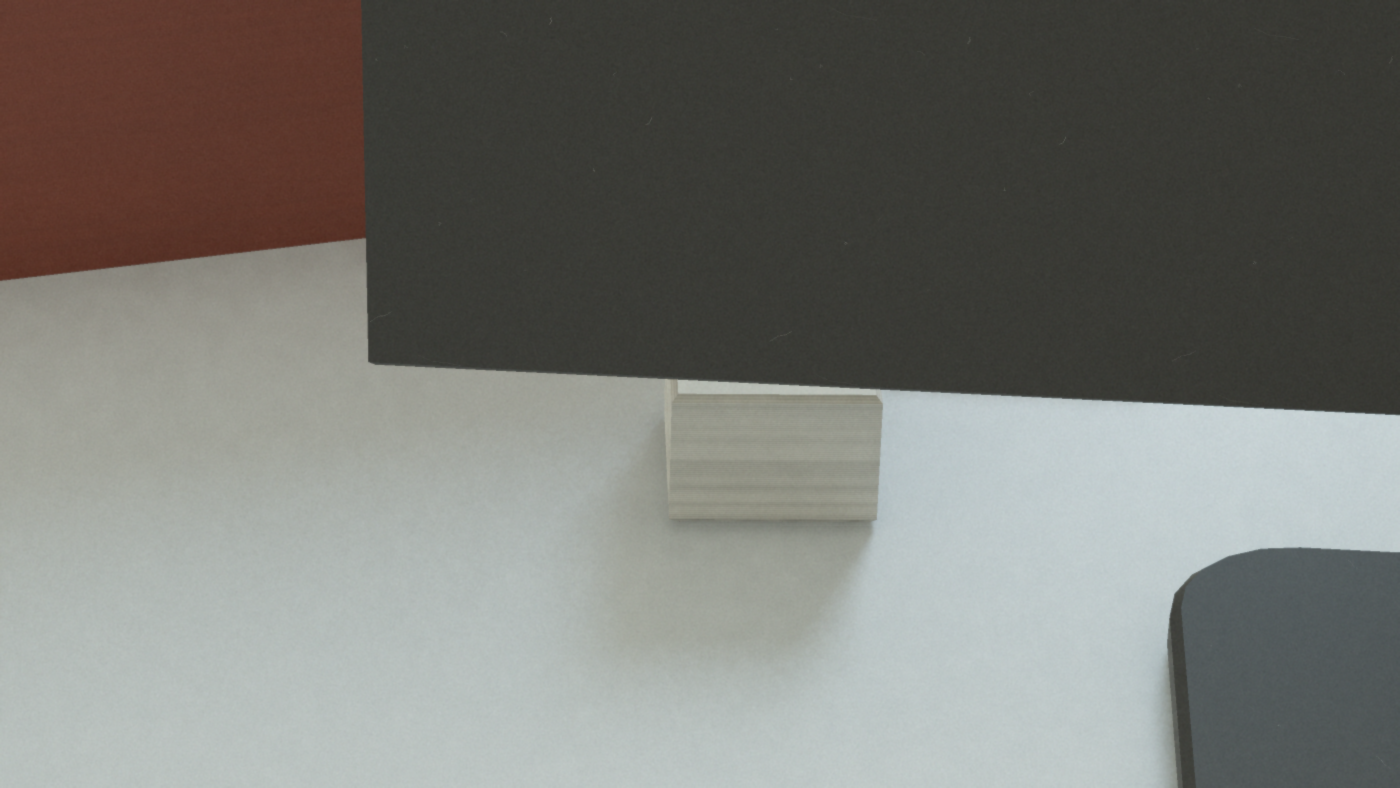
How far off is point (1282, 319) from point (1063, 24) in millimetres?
63

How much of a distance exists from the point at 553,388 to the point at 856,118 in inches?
8.40

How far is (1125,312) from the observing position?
25.56 inches

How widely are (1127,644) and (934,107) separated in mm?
161

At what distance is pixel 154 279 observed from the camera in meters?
0.874

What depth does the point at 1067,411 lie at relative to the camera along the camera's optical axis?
83.4cm

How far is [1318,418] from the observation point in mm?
834

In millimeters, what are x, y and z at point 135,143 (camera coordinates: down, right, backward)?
(-54, -121, -865)

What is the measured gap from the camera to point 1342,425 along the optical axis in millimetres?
831

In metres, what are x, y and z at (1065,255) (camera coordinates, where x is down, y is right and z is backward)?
(-0.022, 0.058, -0.645)

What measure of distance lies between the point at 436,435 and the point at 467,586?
5.7cm

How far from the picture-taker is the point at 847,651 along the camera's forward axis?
0.754 meters

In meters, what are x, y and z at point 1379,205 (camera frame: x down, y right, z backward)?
(-0.030, 0.107, -0.637)

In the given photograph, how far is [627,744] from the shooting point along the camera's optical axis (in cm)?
72.6

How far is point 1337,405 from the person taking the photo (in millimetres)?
656

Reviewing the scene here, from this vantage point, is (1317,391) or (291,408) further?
(291,408)

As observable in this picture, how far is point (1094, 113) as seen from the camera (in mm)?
632

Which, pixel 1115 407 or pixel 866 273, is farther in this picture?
pixel 1115 407

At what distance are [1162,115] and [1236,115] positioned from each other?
0.038 feet

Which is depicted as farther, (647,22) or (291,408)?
(291,408)

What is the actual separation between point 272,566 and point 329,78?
13.9 cm
